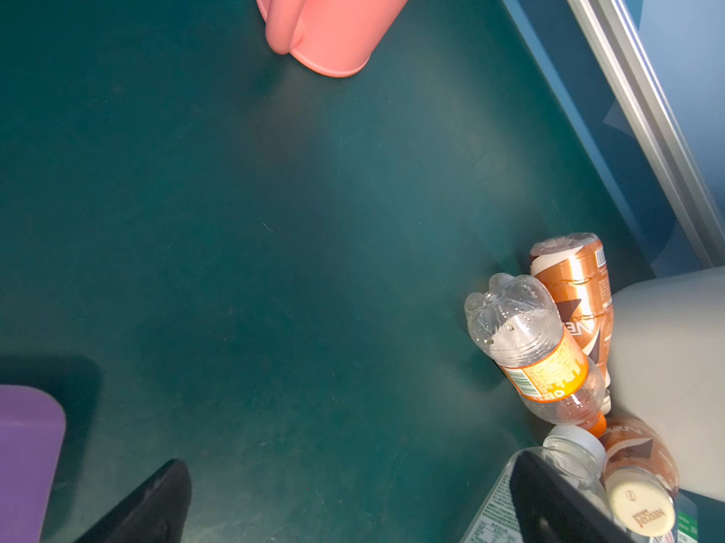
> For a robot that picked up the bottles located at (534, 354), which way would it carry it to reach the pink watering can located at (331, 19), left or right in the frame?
Left.
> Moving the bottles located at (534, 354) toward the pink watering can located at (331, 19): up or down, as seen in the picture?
Up.
